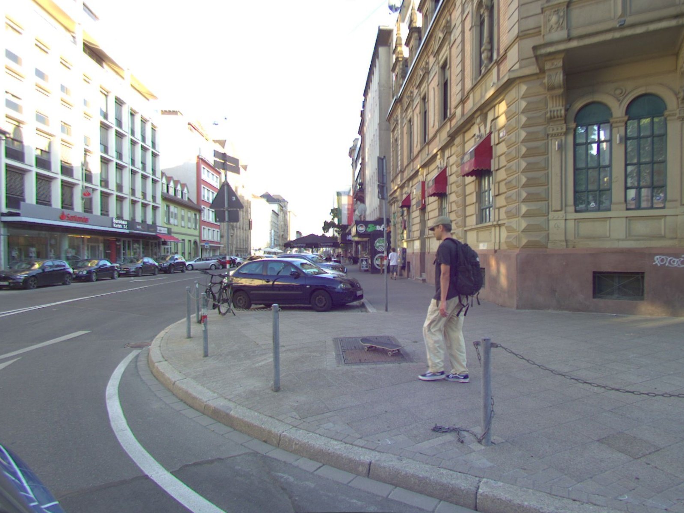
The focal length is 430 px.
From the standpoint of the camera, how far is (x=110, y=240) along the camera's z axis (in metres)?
39.2

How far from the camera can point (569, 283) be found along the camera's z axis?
876 centimetres

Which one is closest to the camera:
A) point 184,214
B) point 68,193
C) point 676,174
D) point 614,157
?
point 676,174

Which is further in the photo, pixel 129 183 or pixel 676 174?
pixel 129 183

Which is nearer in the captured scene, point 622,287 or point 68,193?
point 622,287

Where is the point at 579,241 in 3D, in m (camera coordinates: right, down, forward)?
(4.95, -0.31, 8.75)

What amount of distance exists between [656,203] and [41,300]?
19052 mm

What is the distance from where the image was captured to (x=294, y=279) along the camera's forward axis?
37.3ft

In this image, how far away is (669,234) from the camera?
7.97 m

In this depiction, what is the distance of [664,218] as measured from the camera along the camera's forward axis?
8.02 metres

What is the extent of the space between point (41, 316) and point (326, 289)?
7.65m

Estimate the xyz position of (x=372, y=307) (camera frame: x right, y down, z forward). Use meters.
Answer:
(0.79, 1.27, 10.88)

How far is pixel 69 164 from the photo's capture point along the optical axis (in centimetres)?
3273

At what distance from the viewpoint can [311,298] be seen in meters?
11.2

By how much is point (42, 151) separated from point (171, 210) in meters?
22.5

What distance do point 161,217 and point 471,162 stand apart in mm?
45341

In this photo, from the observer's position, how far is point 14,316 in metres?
11.6

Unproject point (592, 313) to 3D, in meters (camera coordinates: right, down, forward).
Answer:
(5.10, 1.12, 8.54)

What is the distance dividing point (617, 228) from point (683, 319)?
198cm

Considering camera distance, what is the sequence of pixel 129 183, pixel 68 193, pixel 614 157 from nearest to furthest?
1. pixel 614 157
2. pixel 68 193
3. pixel 129 183

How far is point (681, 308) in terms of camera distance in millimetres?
7790

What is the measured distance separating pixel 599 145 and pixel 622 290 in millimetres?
2935
